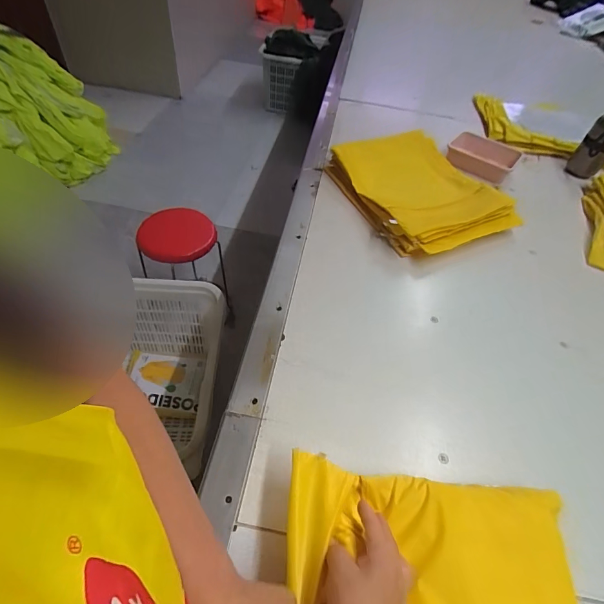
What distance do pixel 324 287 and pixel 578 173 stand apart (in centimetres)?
85.3

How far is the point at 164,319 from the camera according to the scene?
1.257 m

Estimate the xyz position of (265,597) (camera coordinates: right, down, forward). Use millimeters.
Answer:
(-29, 235, 280)

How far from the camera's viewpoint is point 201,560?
0.914 ft

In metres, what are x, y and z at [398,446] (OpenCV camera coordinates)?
(0.131, 0.198, 0.492)

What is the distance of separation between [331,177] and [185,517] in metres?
0.787

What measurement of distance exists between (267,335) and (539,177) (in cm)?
90.9

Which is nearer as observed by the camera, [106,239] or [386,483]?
[386,483]

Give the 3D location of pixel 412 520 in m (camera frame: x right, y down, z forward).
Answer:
(0.118, 0.235, 0.385)

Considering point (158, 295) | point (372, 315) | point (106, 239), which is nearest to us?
point (372, 315)

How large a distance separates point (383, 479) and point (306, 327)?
26.9 centimetres

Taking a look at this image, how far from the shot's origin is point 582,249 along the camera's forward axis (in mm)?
811

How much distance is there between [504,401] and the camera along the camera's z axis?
1.802 feet

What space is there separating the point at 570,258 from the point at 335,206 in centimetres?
51.7

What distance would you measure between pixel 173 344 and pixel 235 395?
0.954 meters

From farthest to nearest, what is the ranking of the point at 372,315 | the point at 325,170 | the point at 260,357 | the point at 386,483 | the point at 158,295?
the point at 158,295, the point at 325,170, the point at 372,315, the point at 260,357, the point at 386,483

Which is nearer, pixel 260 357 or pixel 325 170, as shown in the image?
pixel 260 357

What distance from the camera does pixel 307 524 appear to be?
0.355m

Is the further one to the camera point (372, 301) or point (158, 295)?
point (158, 295)

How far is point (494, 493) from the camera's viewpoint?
40.4 cm

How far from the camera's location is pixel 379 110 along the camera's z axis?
1.263 m

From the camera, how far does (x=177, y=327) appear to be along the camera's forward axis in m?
1.303

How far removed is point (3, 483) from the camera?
6.08 inches
